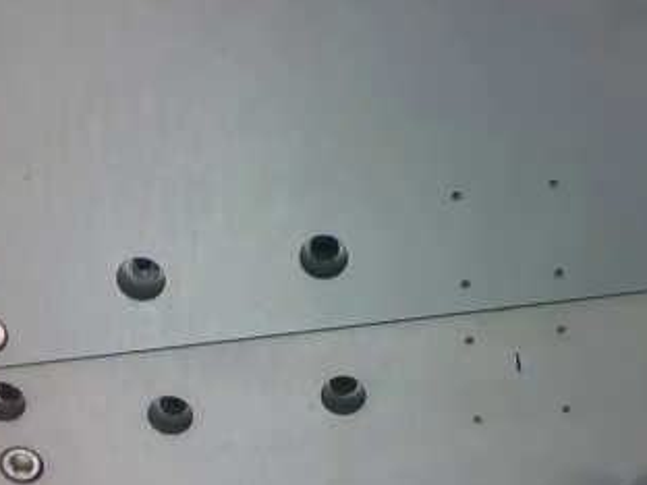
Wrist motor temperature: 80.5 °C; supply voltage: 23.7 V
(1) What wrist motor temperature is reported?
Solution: 80.5 °C
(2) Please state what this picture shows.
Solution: The picture shows a grey metal surface with several large and small holes, divided by a thin seam.
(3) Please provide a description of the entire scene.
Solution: Two grey metal plates meet along a slightly slanted seam that crosses the lower part of the view. Large countersunk holes are on the left and in the middle, while groups of small holes are on the right. Screw heads are visible at the left edge, and a short dark mark lies on the lower plate.
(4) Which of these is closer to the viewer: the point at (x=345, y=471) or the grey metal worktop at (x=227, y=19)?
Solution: the grey metal worktop at (x=227, y=19)
